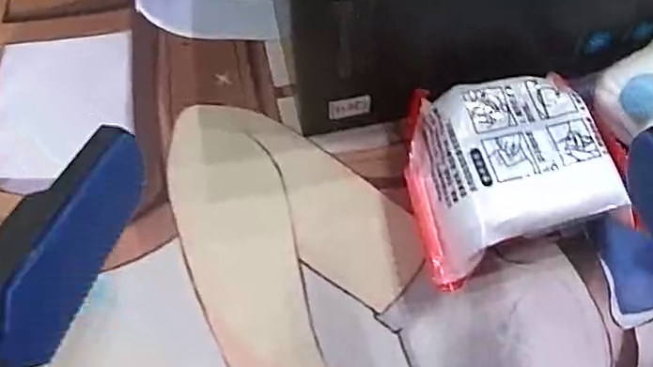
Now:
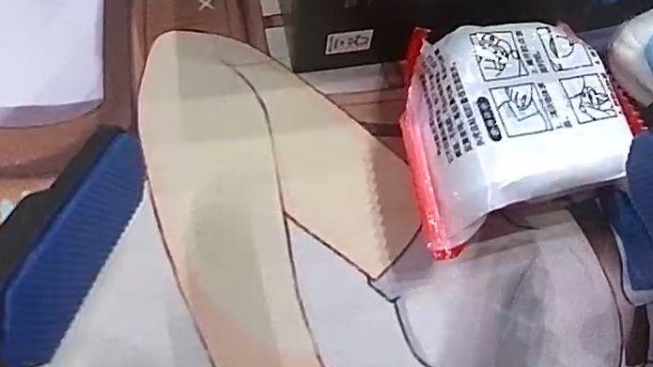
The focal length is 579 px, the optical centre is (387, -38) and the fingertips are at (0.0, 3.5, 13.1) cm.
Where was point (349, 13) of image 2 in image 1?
[346, 83]
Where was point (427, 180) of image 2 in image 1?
[430, 223]
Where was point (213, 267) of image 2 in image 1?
[237, 308]
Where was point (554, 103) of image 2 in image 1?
[541, 149]
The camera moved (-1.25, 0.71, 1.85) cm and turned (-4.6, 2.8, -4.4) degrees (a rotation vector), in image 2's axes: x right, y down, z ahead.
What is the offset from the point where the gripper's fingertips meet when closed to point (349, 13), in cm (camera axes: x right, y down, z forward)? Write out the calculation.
In image 1: (346, 83)
Lens distortion: small
Without the rotation = (346, 83) rotated by (4.6, -2.8, 4.4) degrees = (311, 31)
Parallax in x = 311 - 349 = -38 px
Pixels from centre = 311 - 387 = -76 px
Depth = (focal length * move right - pixels from centre * move ahead) / parallax = (579 * (-1.25) - (-76) * 1.85) / (-38) = (-723.75 - (-140.6)) / (-38) = -583.15 / (-38) = 15.3 cm
Right of the camera = (x - centre x) * depth / focal length = (349 - 387) * 15.3 / 579 = -1.0 cm
Down from the camera = (y - centre y) * depth / focal length = (13 - (-38)) * 15.3 / 579 = 1.3 cm
From the fingertips = (right, down, depth) - fingertips = (-1.0, 1.3, 15.3) - (0.0, 3.5, 13.1) = (-1.0, -2.2, 2.2) cm
If I closed now, would that point be between the fingertips? no
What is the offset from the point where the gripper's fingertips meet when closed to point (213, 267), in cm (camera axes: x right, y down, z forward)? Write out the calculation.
In image 1: (237, 308)
Lens distortion: too large to triangulate
Depth by eye: about 11.7 cm
Right of the camera: about -4.1 cm
Down from the camera: about 7.1 cm
From the fingertips = (right, down, depth) - fingertips = (-4.1, 7.1, 11.7) - (0.0, 3.5, 13.1) = (-4.1, 3.6, -1.4) cm
If I closed now, would that point be between the fingertips? no
